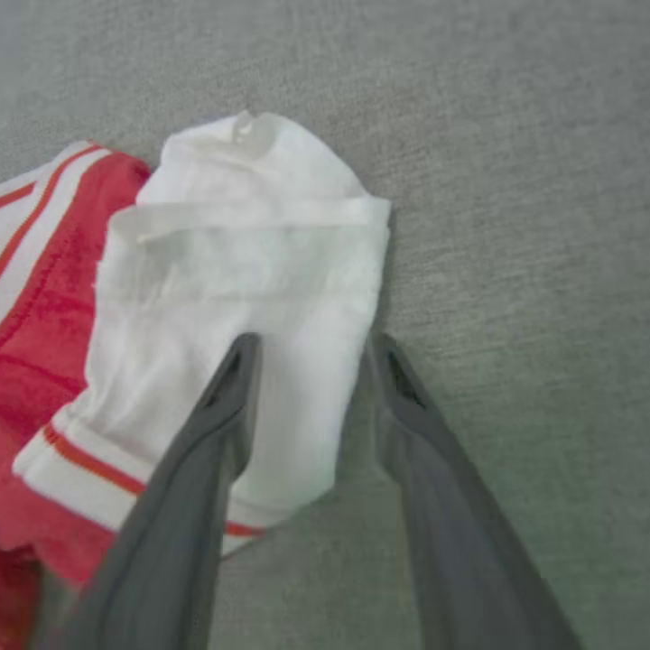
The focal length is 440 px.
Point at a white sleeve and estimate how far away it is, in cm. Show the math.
Position in the image: (251, 236)
Edges: (96, 283), (353, 385)
Apparent span = √((353 - 96)² + (385 - 283)²) = 277 px
Physical span ≈ 7.4 cm
Depth = focal length × physical span / apparent span = 440 × 7.4 / 277 = 11.8 cm
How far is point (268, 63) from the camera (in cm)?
14.7
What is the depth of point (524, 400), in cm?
10.2
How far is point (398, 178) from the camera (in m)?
0.124
